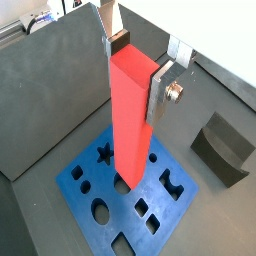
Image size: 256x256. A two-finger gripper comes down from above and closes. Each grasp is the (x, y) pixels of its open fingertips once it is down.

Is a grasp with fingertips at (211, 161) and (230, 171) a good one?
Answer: No

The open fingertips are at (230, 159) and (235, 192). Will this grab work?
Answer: Yes

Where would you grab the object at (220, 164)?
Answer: [[218, 177], [226, 157]]

